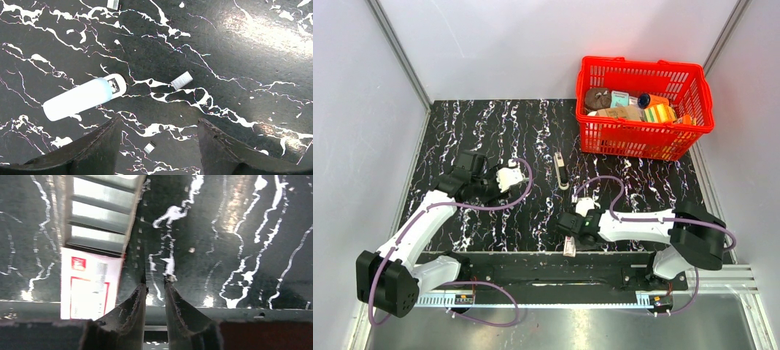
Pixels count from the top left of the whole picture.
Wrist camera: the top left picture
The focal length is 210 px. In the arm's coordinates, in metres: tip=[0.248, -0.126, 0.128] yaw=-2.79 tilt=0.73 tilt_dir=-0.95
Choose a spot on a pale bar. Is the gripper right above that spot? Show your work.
Pale bar: pixel (81, 99)
Going straight down, the gripper lands at: (181, 95)
Gap right in the image ≈ -0.104 m
Gap up in the image ≈ 0.000 m
Image right, in the arm's axes = (cos(yaw), sin(yaw)) = (cos(-2.79), sin(-2.79)) = (-0.939, -0.344)
Image up, in the arm's axes = (-sin(yaw), cos(yaw)) = (0.344, -0.939)
Move = gap right * image right + gap up * image up = -0.104 * (-0.939, -0.344) + 0.000 * (0.344, -0.939) = (0.098, 0.036) m
New position = tip + move = (0.248, -0.126) + (0.098, 0.036) = (0.346, -0.090) m
Distance to move = sqrt(0.098^2 + 0.036^2) = 0.104 m
Lined up (within 0.02 m)? 0.104 >= 0.02, so no
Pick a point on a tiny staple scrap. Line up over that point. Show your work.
Tiny staple scrap: pixel (149, 148)
Going straight down, the gripper lands at: (181, 95)
Gap right in the image ≈ -0.042 m
Gap up in the image ≈ -0.073 m
Image right, in the arm's axes = (cos(yaw), sin(yaw)) = (cos(-2.79), sin(-2.79)) = (-0.939, -0.344)
Image up, in the arm's axes = (-sin(yaw), cos(yaw)) = (0.344, -0.939)
Move = gap right * image right + gap up * image up = -0.042 * (-0.939, -0.344) + (-0.073) * (0.344, -0.939) = (0.014, 0.083) m
New position = tip + move = (0.248, -0.126) + (0.014, 0.083) = (0.262, -0.043) m
Distance to move = sqrt(0.014^2 + 0.083^2) = 0.084 m
Lined up before the move (within 0.02 m)? 0.084 >= 0.02, so no
